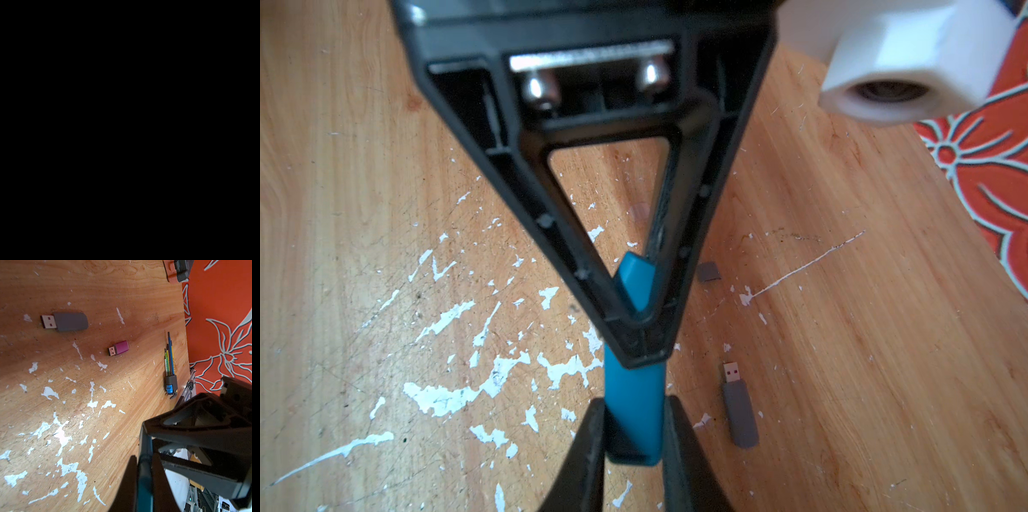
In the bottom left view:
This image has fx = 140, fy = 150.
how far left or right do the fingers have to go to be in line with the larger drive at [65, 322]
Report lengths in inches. 3.5 inches to the left
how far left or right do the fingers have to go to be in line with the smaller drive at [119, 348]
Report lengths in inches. 1.6 inches to the left
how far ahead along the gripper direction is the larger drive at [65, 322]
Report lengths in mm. 106 millimeters
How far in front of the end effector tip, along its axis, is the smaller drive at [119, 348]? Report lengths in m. 0.168 meters
